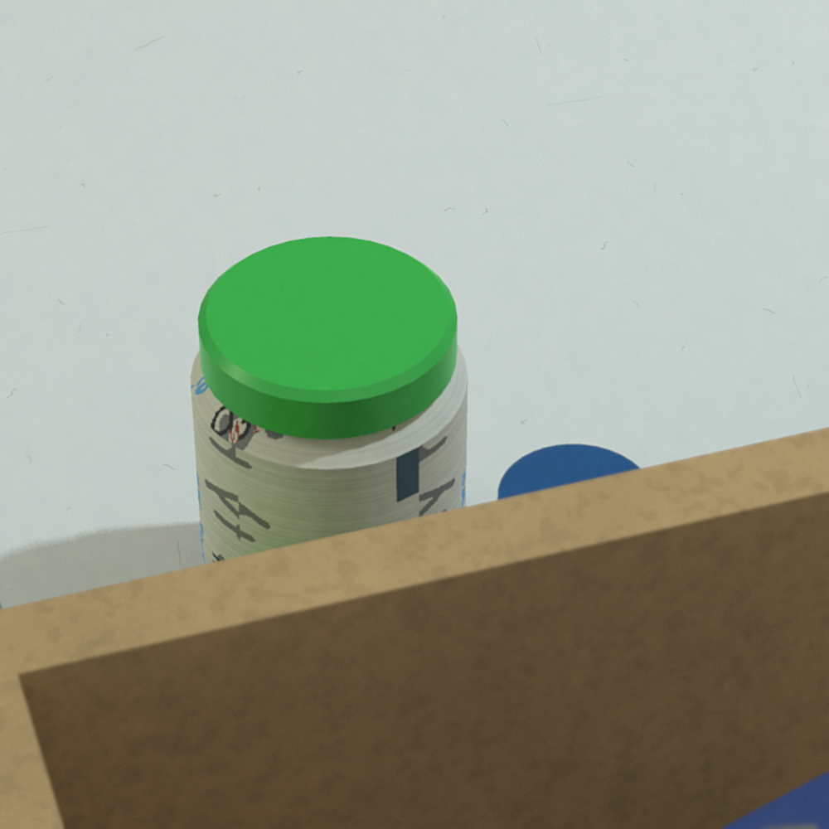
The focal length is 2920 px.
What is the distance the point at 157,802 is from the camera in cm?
45.2

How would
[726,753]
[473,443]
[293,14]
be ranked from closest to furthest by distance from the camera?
[726,753], [473,443], [293,14]

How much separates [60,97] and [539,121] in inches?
5.91

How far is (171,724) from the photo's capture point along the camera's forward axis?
44.2cm

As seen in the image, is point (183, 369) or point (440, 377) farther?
point (183, 369)

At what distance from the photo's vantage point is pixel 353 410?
665mm

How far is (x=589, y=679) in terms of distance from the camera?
46.5cm

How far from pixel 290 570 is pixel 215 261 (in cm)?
41.8

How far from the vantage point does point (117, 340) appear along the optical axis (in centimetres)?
82.5

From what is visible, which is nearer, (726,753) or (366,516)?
(726,753)

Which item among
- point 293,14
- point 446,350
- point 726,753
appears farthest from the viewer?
point 293,14

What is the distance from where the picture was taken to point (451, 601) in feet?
1.456

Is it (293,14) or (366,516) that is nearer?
(366,516)

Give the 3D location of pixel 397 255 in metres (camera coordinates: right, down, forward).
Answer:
(-0.004, -0.038, 0.699)

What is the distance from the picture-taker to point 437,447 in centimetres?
68.4

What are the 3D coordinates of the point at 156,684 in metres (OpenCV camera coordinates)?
(-0.039, 0.040, 0.435)

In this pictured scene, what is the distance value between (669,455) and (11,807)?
0.405m

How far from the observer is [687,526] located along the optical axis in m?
0.449

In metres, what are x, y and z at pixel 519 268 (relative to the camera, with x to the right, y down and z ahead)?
(0.031, -0.043, 0.850)

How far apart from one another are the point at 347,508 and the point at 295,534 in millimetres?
15

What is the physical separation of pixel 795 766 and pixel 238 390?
0.699ft

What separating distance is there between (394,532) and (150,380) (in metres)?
0.372

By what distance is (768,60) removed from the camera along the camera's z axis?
92.9 centimetres
